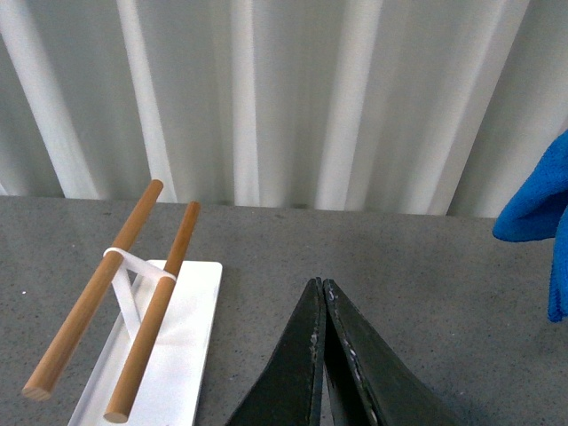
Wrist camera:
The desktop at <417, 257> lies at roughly 0.539 m from the camera.
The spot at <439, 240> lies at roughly 0.579 m from the camera.
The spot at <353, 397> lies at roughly 0.067 m from the camera.
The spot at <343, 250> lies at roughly 0.544 m from the camera.
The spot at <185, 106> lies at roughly 0.532 m from the camera.
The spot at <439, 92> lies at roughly 0.525 m from the camera.
